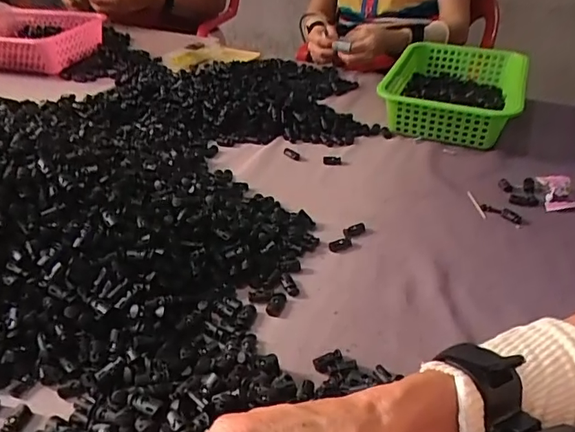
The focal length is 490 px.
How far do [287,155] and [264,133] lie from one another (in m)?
0.073

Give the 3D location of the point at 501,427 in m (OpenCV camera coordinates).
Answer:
(0.115, 0.114, 0.261)

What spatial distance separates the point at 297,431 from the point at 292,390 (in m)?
0.211

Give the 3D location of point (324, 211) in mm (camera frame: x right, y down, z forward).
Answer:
(49, -6, 646)

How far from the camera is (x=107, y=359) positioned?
0.443 meters

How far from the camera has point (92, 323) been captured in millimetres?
452

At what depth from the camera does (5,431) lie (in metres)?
0.392

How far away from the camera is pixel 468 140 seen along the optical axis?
2.557ft

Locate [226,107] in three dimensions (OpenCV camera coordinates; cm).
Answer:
(-10.5, -18.8, 83.8)

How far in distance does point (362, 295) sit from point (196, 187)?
243 mm

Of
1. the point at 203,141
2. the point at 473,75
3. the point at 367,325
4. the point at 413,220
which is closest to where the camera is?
the point at 367,325

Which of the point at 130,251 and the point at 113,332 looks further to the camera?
the point at 130,251

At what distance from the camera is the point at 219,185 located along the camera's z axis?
2.198 ft

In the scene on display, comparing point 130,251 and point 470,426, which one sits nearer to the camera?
point 470,426

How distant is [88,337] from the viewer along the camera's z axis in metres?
0.448

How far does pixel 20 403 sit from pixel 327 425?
1.107 feet

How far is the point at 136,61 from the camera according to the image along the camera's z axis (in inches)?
40.33

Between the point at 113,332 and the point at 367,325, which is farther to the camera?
the point at 367,325

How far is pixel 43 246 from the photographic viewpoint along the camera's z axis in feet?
1.600

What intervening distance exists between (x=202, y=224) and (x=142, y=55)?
66.8 cm

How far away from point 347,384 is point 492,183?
16.46 inches

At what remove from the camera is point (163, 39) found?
1.106 m

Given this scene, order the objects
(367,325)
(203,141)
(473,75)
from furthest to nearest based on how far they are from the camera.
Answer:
(473,75), (203,141), (367,325)
